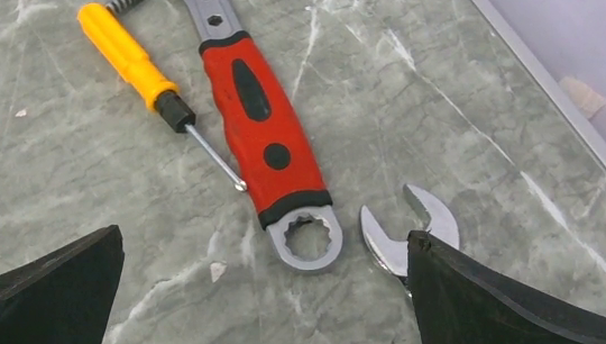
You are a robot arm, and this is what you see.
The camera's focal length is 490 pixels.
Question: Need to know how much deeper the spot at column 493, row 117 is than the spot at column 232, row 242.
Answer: 4.4 centimetres

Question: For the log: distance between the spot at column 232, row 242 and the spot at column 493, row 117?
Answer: 15.1 centimetres

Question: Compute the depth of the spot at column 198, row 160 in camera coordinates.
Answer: 23.7 centimetres

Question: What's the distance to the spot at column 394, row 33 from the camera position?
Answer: 28.6 centimetres

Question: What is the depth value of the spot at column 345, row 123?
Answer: 25.3 centimetres

